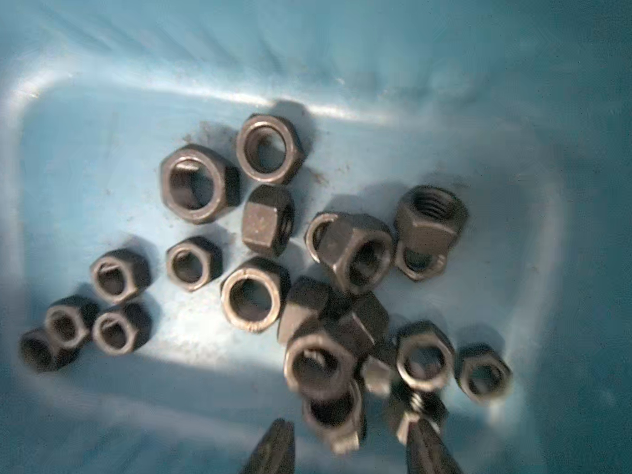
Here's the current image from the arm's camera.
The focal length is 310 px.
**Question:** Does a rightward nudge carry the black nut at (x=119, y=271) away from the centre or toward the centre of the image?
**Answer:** toward the centre

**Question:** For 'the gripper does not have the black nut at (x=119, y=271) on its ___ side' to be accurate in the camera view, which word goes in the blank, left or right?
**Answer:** right

